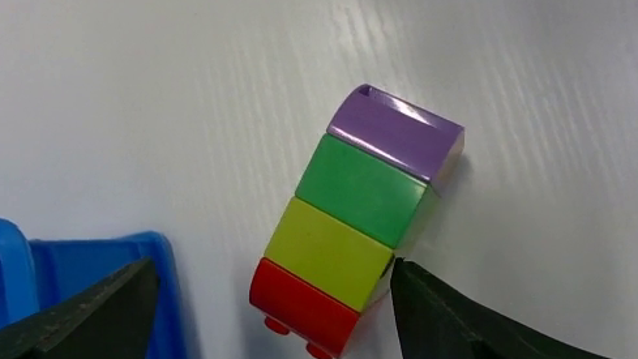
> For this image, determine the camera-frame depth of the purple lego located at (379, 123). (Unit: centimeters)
13.8
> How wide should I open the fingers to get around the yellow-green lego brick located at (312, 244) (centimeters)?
1.8
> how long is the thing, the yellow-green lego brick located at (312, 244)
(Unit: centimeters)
3.1
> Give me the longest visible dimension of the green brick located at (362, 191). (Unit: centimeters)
3.1
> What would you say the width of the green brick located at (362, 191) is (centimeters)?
1.9
